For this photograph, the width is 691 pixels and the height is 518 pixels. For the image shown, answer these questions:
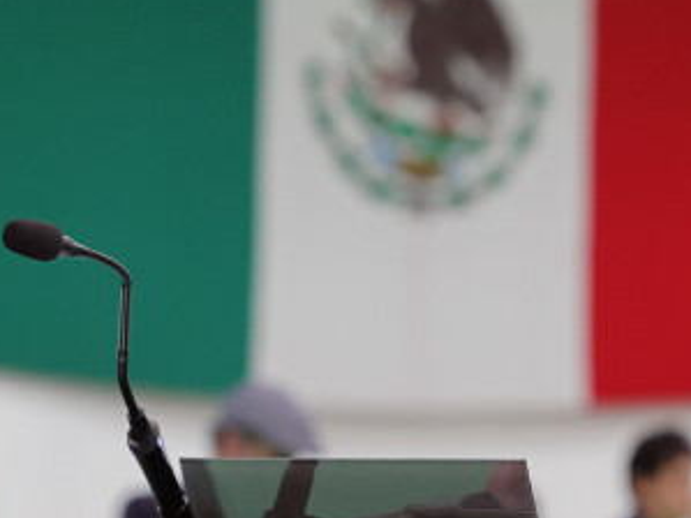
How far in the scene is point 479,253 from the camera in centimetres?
1575

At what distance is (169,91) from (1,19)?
89 centimetres

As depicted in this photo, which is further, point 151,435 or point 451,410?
point 451,410

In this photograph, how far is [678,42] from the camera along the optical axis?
15832mm

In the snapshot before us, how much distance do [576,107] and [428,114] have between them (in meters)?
0.52

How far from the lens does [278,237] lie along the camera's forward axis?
49.6 feet

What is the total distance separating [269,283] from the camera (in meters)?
15.0

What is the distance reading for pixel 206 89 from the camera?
14.7 m

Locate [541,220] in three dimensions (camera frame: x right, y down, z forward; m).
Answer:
(0.68, -0.13, 15.79)

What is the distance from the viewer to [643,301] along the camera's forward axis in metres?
15.7

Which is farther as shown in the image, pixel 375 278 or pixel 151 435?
pixel 375 278

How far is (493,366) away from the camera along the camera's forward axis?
15.7 metres

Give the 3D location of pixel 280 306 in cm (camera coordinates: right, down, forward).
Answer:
(-22, 16, 1507)

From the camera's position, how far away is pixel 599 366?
15.7m

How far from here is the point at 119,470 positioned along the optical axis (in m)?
14.6

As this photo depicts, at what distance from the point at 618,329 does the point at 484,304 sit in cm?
48

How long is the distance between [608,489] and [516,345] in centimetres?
82

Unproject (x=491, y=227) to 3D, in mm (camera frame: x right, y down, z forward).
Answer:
(508, -109, 15784)

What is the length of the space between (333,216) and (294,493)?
11.8 m

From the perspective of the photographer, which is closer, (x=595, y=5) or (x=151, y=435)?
(x=151, y=435)

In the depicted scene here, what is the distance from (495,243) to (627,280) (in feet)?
1.56

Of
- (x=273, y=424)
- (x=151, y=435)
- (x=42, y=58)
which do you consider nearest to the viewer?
(x=151, y=435)

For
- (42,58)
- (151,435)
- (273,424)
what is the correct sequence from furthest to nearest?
(42,58)
(273,424)
(151,435)
